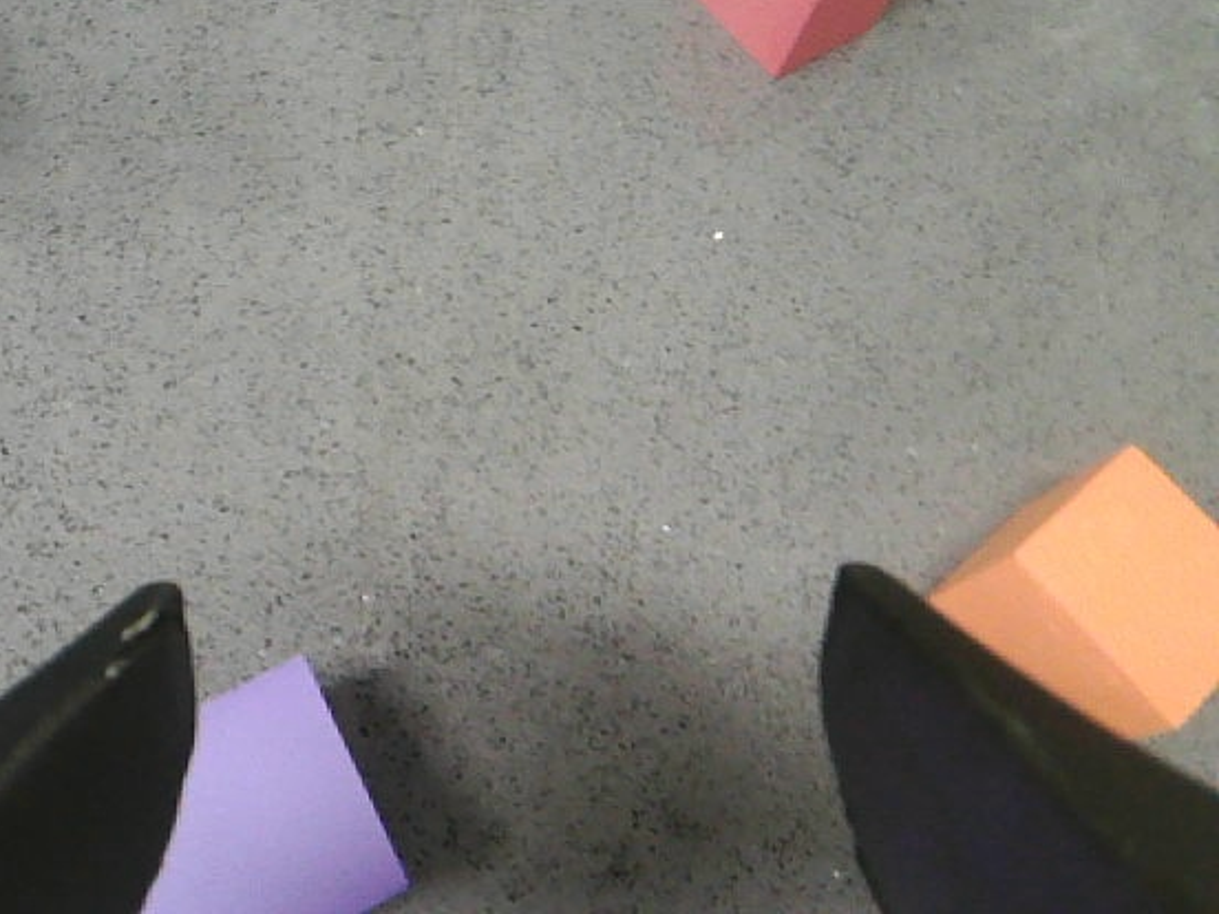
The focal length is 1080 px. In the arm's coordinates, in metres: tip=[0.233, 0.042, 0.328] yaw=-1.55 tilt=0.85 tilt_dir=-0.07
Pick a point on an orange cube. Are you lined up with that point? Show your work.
Orange cube: pixel (1094, 592)
Spot straight below the gripper: (458, 838)
Gap right in the picture ~ 0.174 m
Gap up in the picture ~ 0.057 m
Picture right, in the arm's axes = (cos(yaw), sin(yaw)) = (cos(-1.55), sin(-1.55)) = (0.021, -1.000)
Picture up, in the arm's axes = (-sin(yaw), cos(yaw)) = (1.000, 0.021)
Move = gap right * picture right + gap up * picture up = 0.174 * (0.021, -1.000) + 0.057 * (1.000, 0.021) = (0.061, -0.173) m
Goal = tip + move = (0.233, 0.042) + (0.061, -0.173) = (0.294, -0.131) m
Length of the move = sqrt(0.061**2 + (-0.173)**2) = 0.183 m
Lined up (within 0.02 m)? 0.183 >= 0.02, so no
